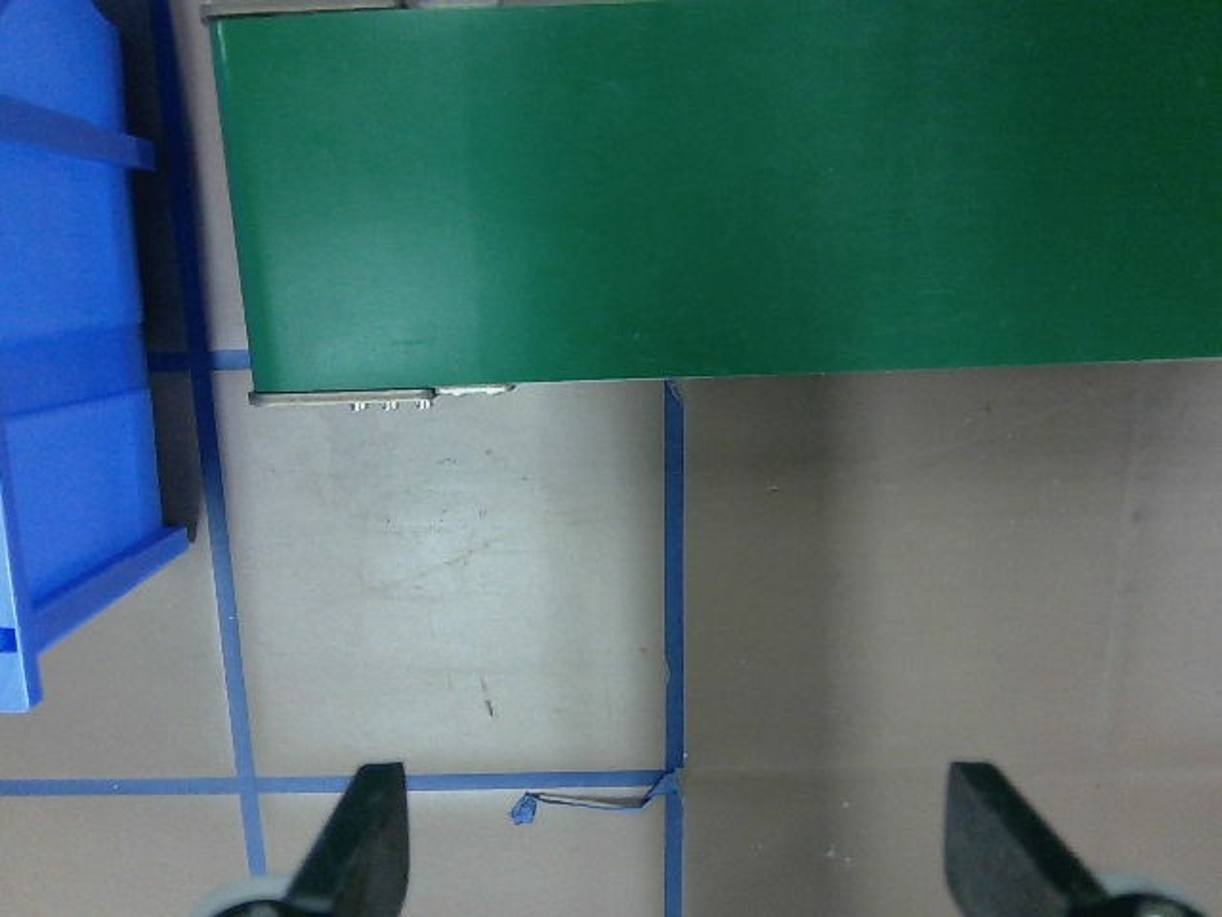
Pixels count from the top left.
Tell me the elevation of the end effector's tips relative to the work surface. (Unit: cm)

30.6

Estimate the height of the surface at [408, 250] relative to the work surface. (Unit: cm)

7.2

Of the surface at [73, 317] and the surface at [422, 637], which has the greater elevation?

surface at [73, 317]

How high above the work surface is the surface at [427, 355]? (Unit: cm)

7.3

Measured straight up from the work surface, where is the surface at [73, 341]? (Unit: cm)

7.0

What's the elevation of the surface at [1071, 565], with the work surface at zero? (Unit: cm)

0.0

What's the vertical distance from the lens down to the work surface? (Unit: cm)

45.1

